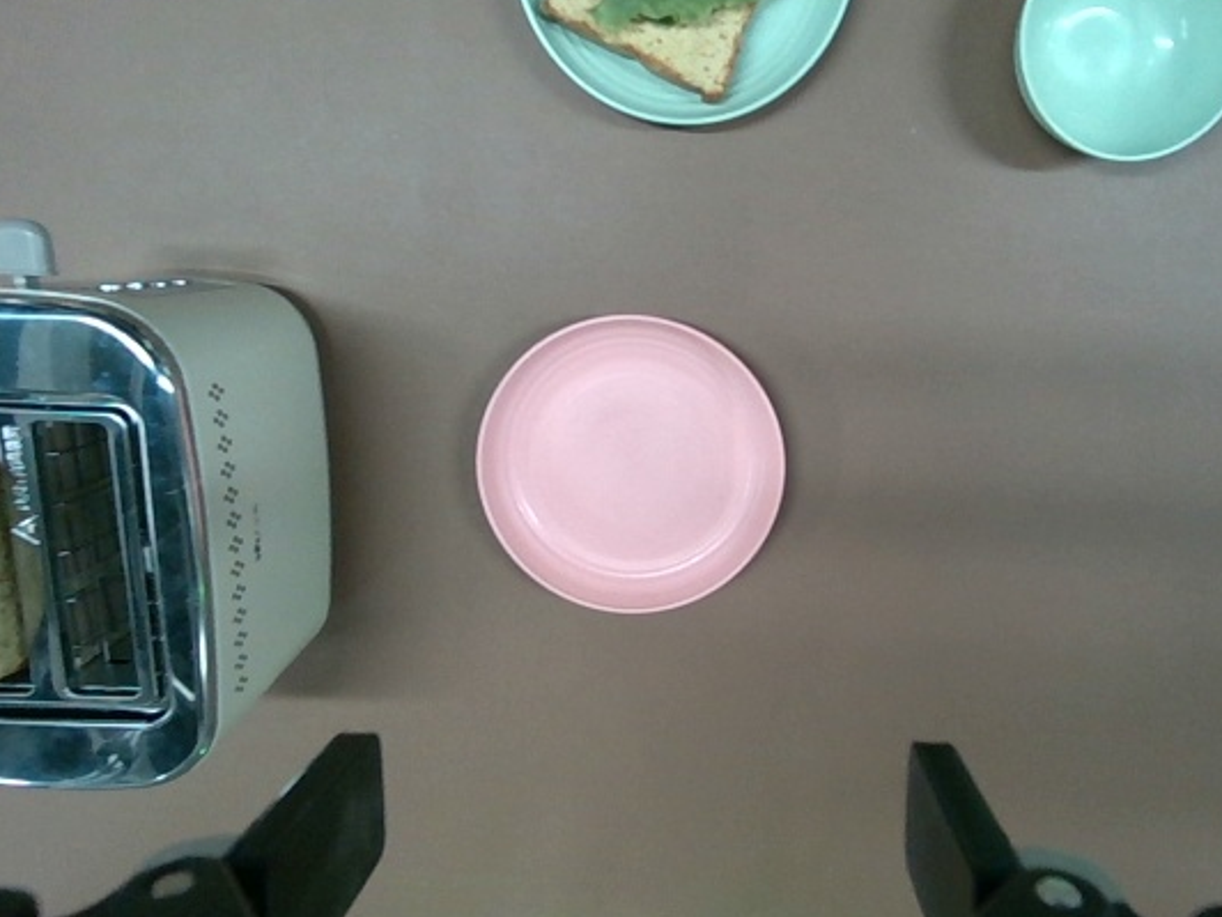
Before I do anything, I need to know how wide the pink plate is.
201 mm, roughly.
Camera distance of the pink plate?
596 mm or so.
